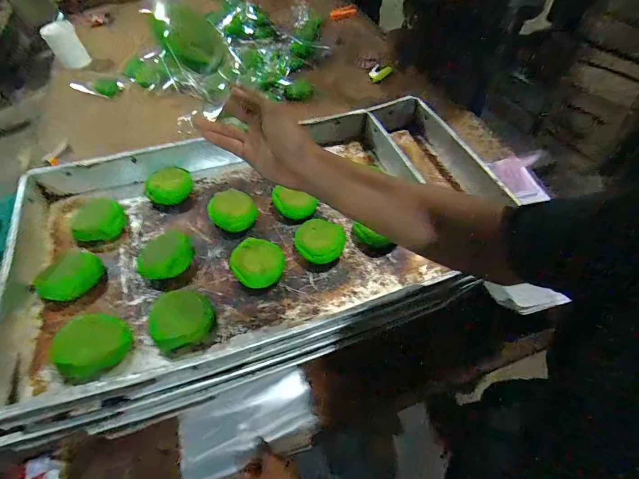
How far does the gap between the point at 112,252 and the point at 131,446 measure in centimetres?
30.3

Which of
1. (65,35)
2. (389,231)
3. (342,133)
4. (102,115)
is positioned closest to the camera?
(389,231)

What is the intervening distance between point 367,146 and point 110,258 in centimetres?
51.2

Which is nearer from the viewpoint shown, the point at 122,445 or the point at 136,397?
the point at 136,397

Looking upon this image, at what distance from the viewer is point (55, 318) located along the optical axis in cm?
48.0

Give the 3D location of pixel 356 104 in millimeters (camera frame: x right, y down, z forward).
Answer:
(113, -417, 1089)

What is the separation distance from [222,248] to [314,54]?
0.794 m

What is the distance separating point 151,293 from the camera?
51.1 centimetres

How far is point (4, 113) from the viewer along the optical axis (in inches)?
77.80

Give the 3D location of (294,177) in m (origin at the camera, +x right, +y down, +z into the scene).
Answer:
(-0.026, -0.066, 0.375)

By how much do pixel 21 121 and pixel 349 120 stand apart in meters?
2.274

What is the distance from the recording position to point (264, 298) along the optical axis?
20.16 inches

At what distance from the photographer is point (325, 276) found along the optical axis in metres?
0.536

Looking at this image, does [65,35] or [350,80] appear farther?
[65,35]

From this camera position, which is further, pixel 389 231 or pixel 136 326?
pixel 136 326

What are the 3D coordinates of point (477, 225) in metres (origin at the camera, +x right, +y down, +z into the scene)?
(0.166, -0.014, 0.373)

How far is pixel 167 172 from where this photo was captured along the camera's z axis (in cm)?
61.6

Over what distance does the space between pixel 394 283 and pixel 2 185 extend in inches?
93.63

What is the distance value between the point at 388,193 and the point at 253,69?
3.088ft

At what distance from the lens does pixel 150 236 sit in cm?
57.3

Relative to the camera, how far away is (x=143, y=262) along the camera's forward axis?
52.7 cm

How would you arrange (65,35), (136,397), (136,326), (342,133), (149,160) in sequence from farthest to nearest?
1. (65,35)
2. (342,133)
3. (149,160)
4. (136,326)
5. (136,397)

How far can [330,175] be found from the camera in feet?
1.204
